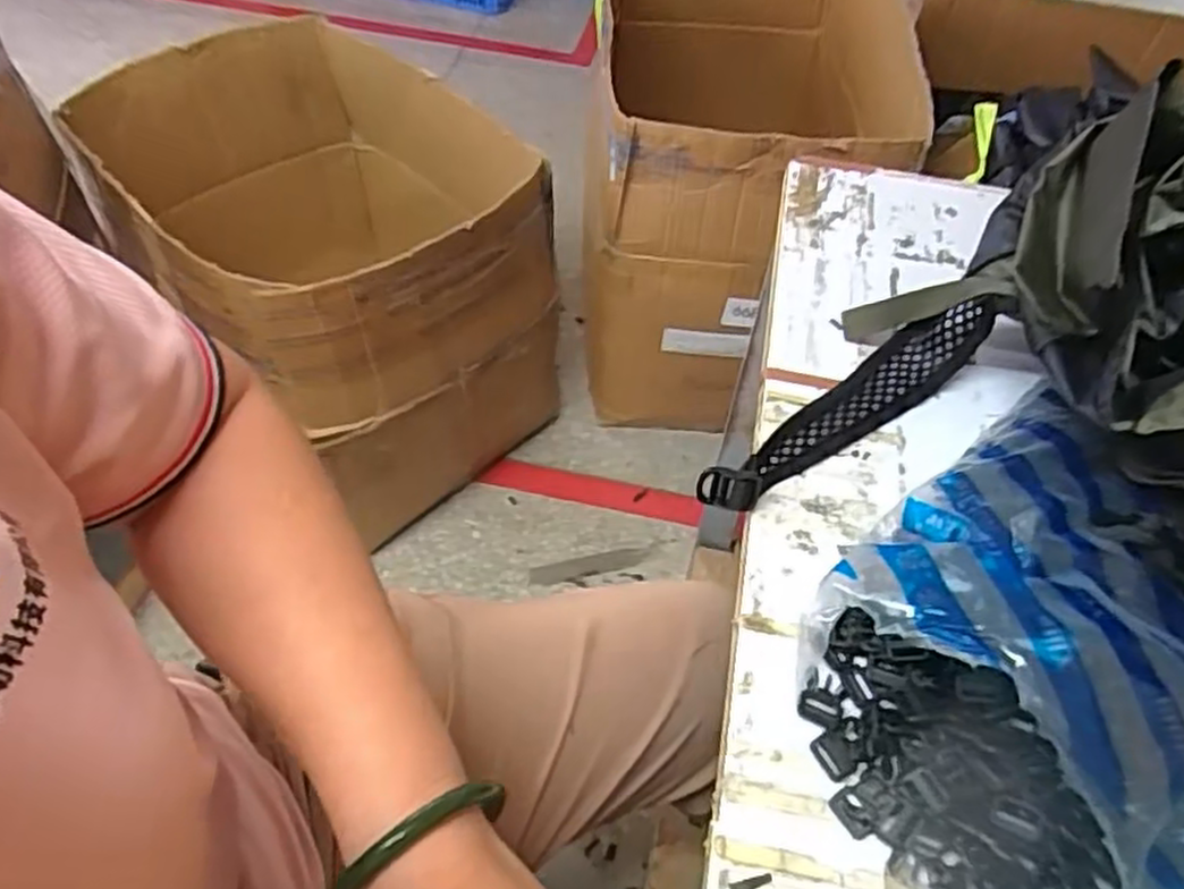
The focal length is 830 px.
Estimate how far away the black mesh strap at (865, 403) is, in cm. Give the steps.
Edge pixels: (712, 506), (996, 301)
Physical span ≈ 22.0 cm
Span in the image = √((996 − 712)² + (506 − 301)²) = 350 px
Distance from the camera = focal length × physical span / span in the image = 830 × 22.0 / 350 = 52.2 cm
